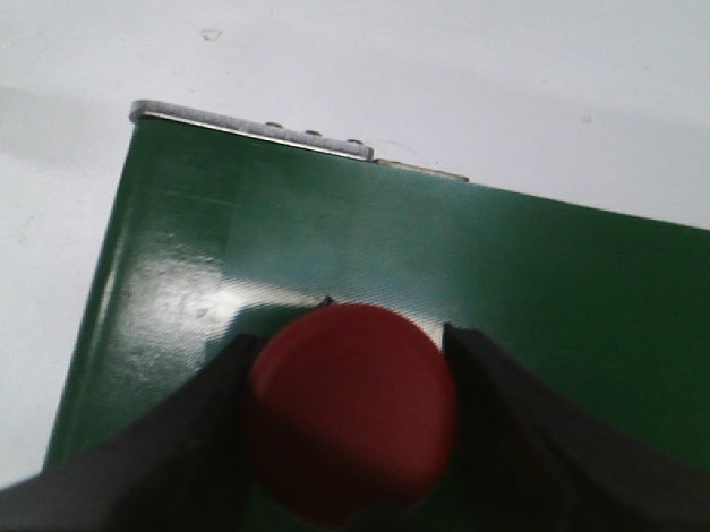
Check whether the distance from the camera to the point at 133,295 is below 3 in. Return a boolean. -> False
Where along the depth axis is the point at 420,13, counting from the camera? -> 26.5 cm
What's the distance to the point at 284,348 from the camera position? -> 10.4 cm
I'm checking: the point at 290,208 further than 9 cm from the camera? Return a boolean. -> True
